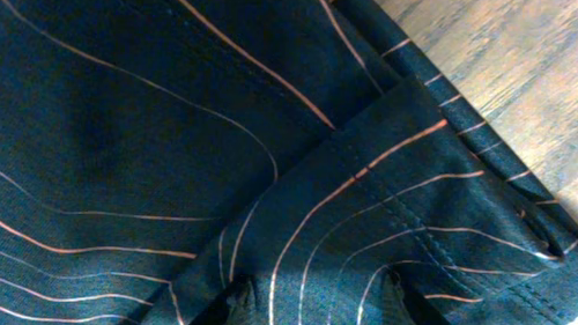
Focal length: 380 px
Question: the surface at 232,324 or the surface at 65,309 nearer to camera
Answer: surface at 232,324

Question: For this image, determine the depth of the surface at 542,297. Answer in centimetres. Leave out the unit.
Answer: 9.7

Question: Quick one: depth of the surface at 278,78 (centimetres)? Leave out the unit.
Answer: 8.1

